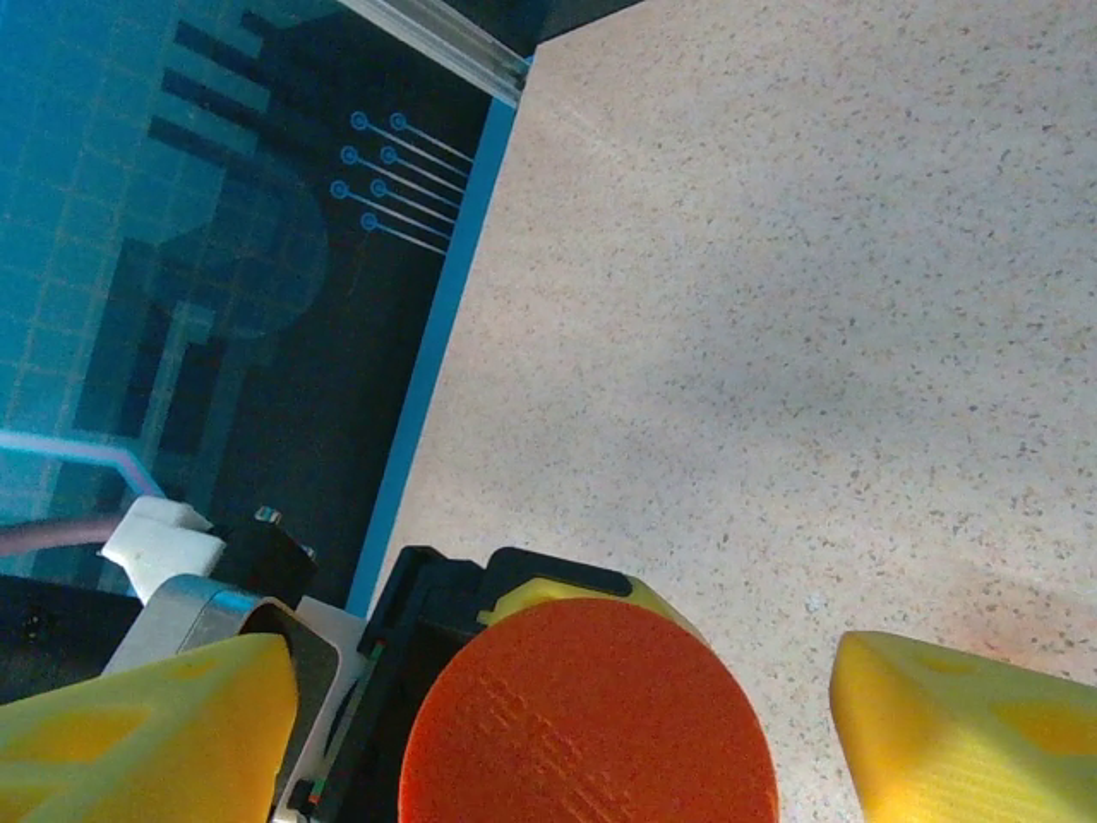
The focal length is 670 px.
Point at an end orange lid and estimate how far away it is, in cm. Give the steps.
Location: (588, 712)
Endpoints: (420, 710), (753, 710)
Span in the image = 753 - 420 = 333 px
True span: about 4.4 cm
Distance = focal length * true span / span in the image = 670 * 4.4 / 333 = 8.9 cm
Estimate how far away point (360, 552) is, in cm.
77.2
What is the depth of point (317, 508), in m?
0.733
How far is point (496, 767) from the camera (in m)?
0.086
